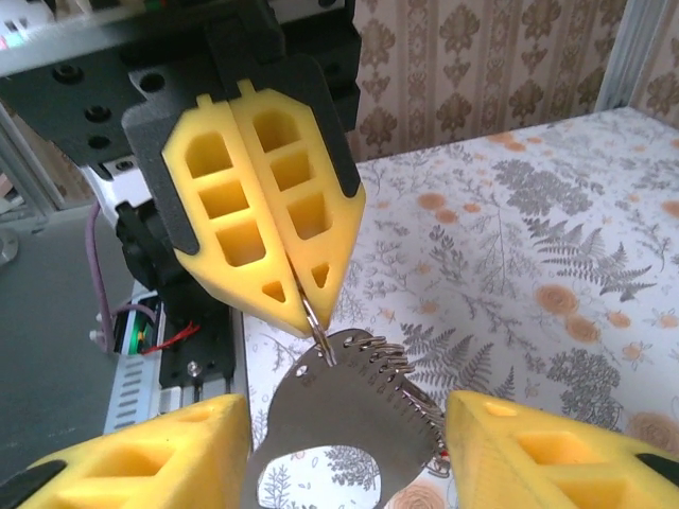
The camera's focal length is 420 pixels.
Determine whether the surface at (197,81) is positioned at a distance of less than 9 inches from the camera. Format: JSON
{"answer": true}

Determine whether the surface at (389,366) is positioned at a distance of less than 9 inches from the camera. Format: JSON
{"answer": true}

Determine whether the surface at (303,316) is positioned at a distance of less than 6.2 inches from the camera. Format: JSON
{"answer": true}

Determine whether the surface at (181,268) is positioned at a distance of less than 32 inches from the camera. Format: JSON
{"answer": true}

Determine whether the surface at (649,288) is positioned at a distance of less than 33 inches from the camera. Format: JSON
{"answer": true}

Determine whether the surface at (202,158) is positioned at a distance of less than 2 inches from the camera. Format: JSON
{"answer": false}

